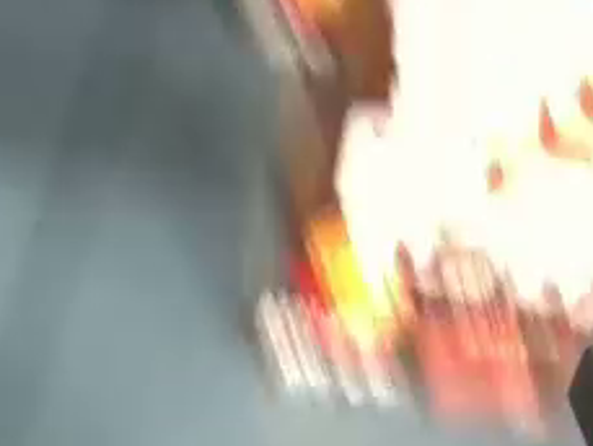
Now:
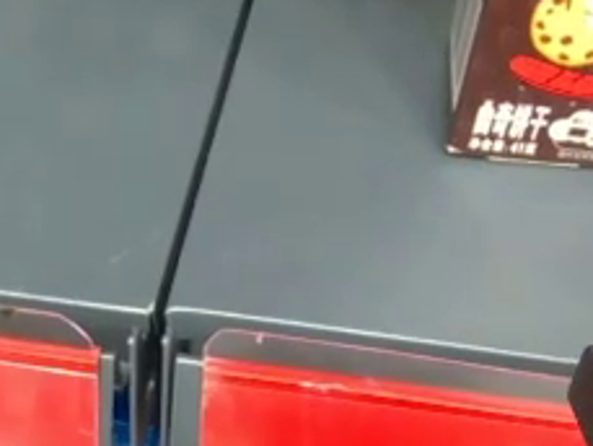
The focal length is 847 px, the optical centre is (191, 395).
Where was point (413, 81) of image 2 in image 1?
[221, 289]
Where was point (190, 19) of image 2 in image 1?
[20, 206]
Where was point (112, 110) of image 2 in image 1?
out of view
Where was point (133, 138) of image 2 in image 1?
out of view
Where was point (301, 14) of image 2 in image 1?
[124, 211]
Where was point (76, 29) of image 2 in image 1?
out of view
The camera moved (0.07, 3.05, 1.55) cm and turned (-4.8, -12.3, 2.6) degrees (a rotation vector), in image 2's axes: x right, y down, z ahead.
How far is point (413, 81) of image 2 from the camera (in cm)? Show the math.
Match in image 1: (221, 289)
Lens distortion: small
Corrected for the turn = (221, 289) rotated by (4.8, 12.3, -2.6) degrees = (402, 206)
Parallax in y = 206 - 81 = 125 px
Pixels from centre = 206 - 395 = -189 px
Depth = (focal length * move down - pixels from centre * move ahead) / parallax = (847 * 3.05 - (-189) * 1.55) / 125 = (2583.35 - (-292.95)) / 125 = 2876.3 / 125 = 23.0 cm
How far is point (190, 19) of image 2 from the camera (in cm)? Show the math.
Match in image 1: (20, 206)
Lens distortion: small
Corrected for the turn = (20, 206) rotated by (4.8, 12.3, -2.6) degrees = (192, 138)
Parallax in y = 138 - 19 = 119 px
Pixels from centre = 138 - 395 = -257 px
Depth = (focal length * move down - pixels from centre * move ahead) / parallax = (847 * 3.05 - (-257) * 1.55) / 119 = (2583.35 - (-398.35)) / 119 = 2981.7 / 119 = 25.1 cm
